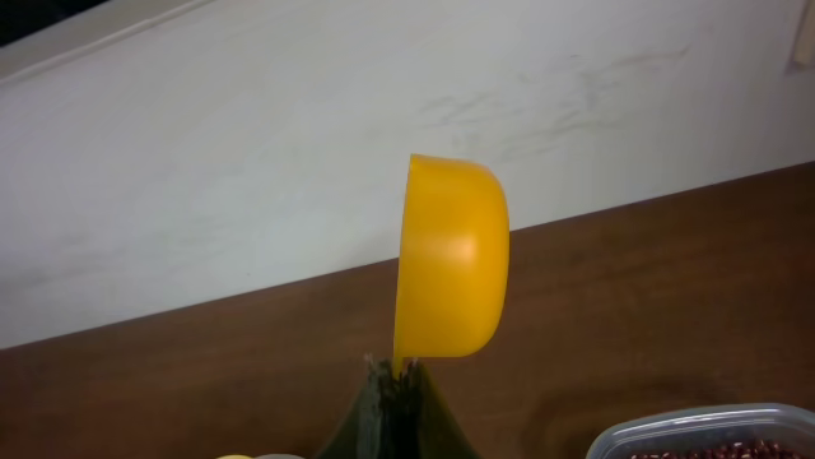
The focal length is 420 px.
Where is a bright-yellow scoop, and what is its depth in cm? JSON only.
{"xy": [453, 255], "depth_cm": 9.0}
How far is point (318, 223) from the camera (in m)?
0.55
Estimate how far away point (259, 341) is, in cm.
55.9
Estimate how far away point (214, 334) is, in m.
0.60
